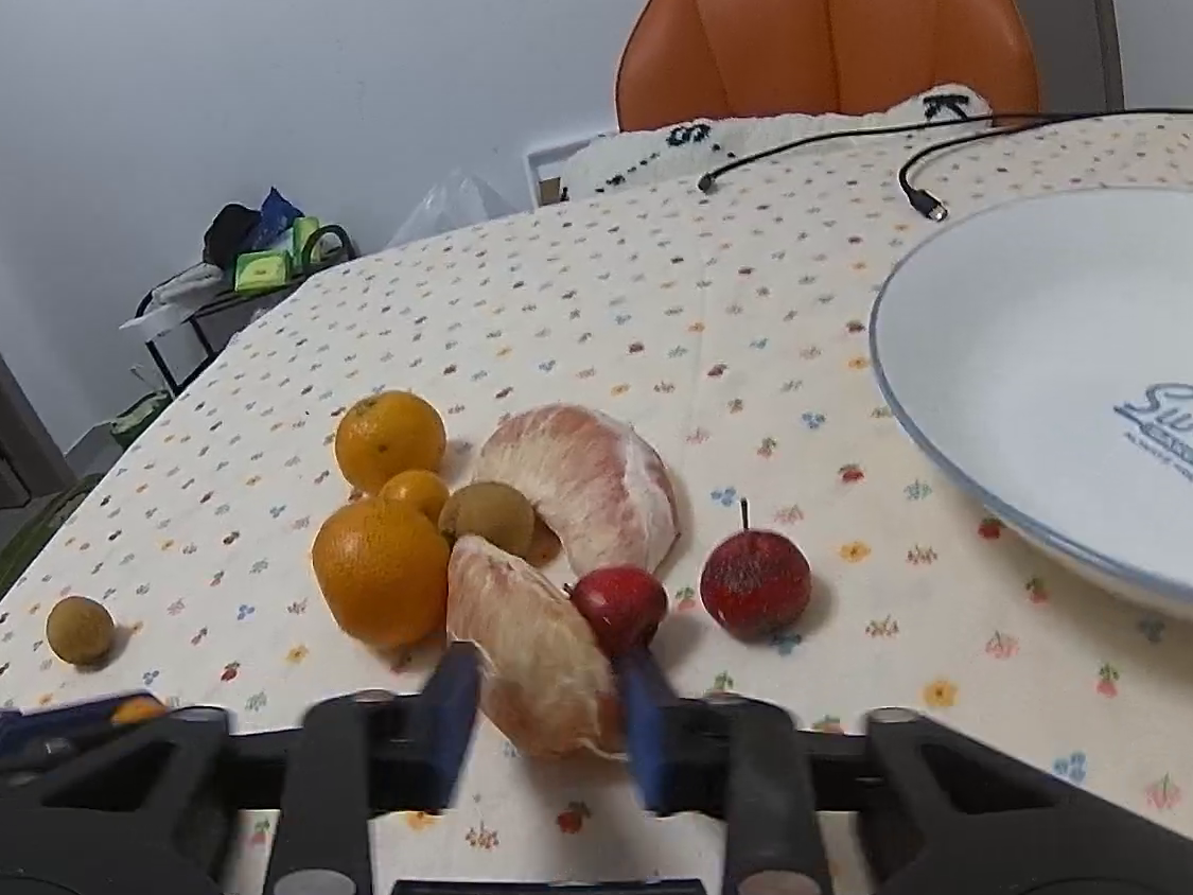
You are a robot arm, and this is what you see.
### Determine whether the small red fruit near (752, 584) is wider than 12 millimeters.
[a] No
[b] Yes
[b] Yes

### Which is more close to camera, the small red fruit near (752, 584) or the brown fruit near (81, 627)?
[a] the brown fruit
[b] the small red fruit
[b] the small red fruit

